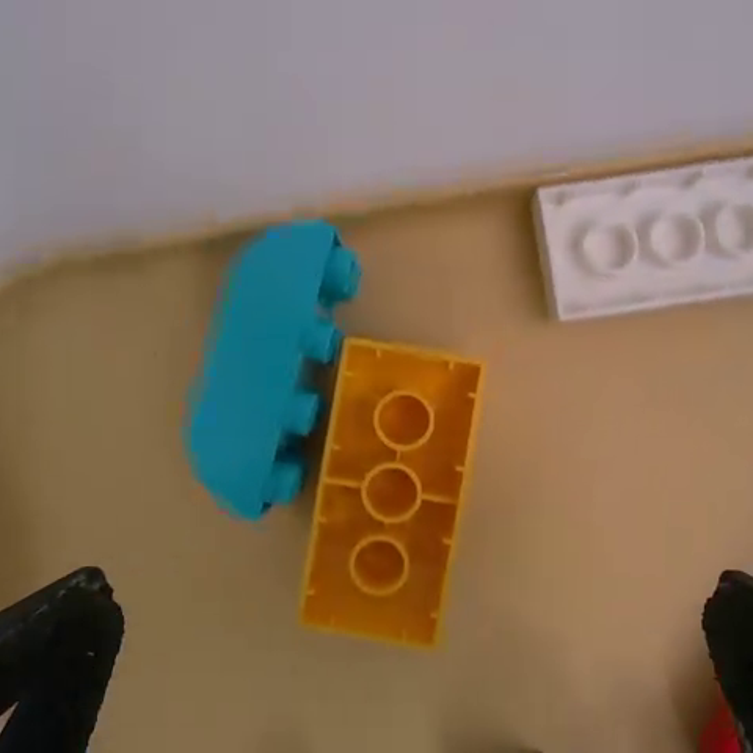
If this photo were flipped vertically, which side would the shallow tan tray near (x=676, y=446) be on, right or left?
right

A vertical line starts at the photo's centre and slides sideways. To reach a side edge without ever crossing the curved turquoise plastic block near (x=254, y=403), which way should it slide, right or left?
right

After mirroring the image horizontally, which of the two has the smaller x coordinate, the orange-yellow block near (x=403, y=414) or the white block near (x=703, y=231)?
the white block

